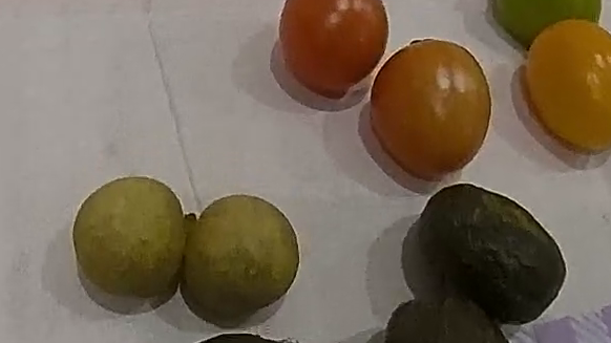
Prompt: In a horizontally flipped copy of this photo, is the orange tomato near (428, 101) to the right or left of the red tomato near (335, 25)?
(A) right
(B) left
Response: B

Prompt: Splitting the image with a vertical line between the orange fruit near (581, 77) and the orange tomato near (428, 101), is the orange tomato near (428, 101) in the right or left part?
(A) right
(B) left
Response: B

Prompt: If you listed the objects in the order a Hebrew reader scans a line, which comes first, the red tomato near (335, 25) or the orange fruit near (581, 77)?
(A) the orange fruit
(B) the red tomato
Response: A

